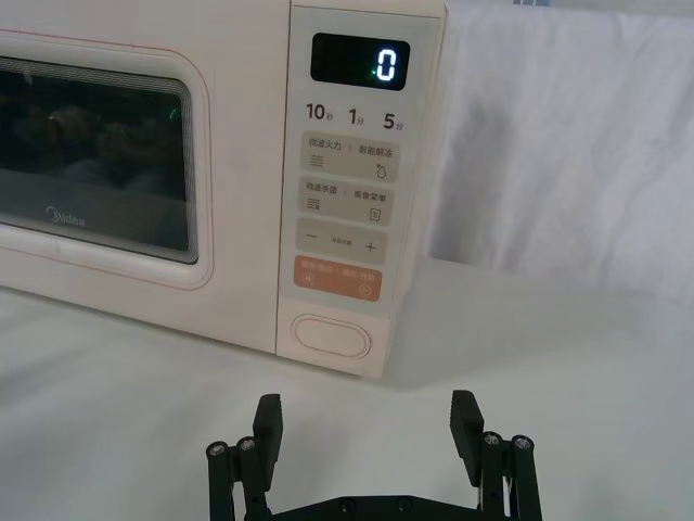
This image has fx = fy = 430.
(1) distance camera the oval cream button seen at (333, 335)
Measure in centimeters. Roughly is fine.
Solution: 30
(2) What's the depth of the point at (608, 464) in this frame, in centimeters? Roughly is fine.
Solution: 28
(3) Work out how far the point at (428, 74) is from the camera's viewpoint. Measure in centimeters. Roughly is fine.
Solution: 22
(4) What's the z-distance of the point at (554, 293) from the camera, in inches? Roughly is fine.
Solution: 20
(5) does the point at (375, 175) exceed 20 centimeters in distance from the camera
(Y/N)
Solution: Y.
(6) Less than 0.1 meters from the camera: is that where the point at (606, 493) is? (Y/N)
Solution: N.
